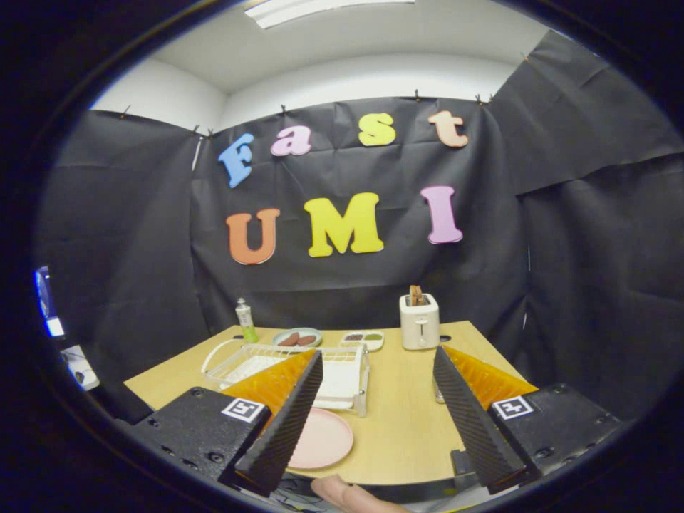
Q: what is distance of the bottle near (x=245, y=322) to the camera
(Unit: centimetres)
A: About 79.0cm
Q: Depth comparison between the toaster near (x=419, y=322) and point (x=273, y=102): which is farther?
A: Point (x=273, y=102)
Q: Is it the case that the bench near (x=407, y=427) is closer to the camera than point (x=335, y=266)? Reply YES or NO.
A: YES
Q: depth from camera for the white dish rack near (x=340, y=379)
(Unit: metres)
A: About 0.503m
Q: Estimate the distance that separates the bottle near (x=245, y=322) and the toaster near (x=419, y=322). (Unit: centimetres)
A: About 62.6cm
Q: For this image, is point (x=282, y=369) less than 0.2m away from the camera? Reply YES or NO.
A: YES
